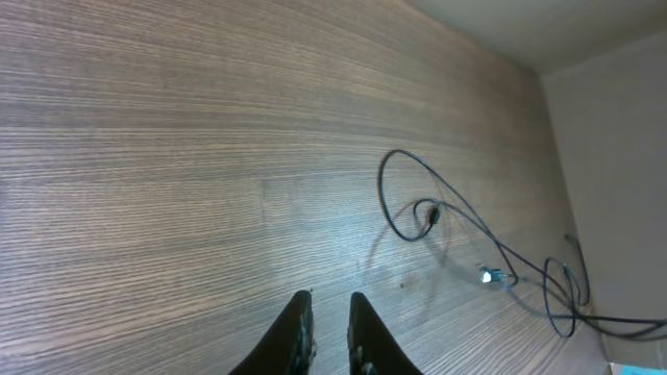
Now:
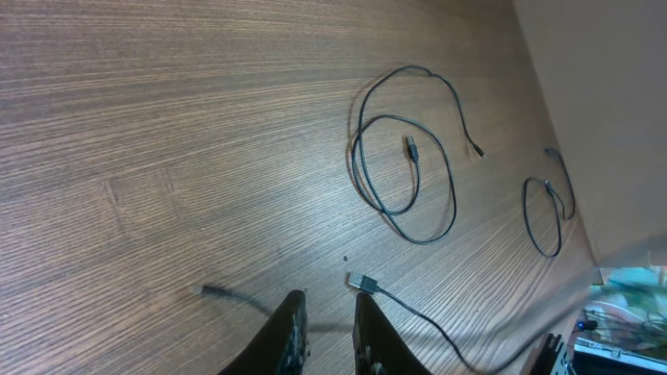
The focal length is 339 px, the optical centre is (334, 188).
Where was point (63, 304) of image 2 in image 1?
[222, 263]
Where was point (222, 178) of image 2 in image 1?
[328, 198]
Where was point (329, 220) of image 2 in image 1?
[394, 250]
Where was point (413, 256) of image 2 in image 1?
[451, 299]
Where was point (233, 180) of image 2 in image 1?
[335, 201]
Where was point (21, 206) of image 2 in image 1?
[212, 186]
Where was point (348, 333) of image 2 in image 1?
hidden
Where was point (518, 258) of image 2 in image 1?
[536, 329]
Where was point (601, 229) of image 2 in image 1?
[614, 323]
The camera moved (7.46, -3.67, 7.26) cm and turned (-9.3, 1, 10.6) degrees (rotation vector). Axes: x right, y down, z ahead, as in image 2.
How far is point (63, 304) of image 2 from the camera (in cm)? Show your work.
Same point in image 1: (222, 263)
Lens distortion: small
With the camera's turn undone = (222, 263) rotated by (9.3, -1, -10.6) degrees = (229, 227)
Parallax in x = 229 - 63 = 166 px
Pixels from centre = 229 - 334 = -105 px
Depth = (focal length * move right - pixels from centre * move ahead) / parallax = (339 * 7.46 - (-105) * 7.26) / 166 = (2528.94 - (-762.3)) / 166 = 3291.24 / 166 = 19.8 cm
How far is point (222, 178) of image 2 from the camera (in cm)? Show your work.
Same point in image 1: (328, 198)
Lens distortion: small
With the camera's turn undone = (328, 198) rotated by (9.3, -1, -10.6) degrees = (319, 145)
Parallax in x = 319 - 222 = 97 px
Pixels from centre = 319 - 334 = -15 px
Depth = (focal length * move right - pixels from centre * move ahead) / parallax = (339 * 7.46 - (-15) * 7.26) / 97 = (2528.94 - (-108.9)) / 97 = 2637.84 / 97 = 27.2 cm
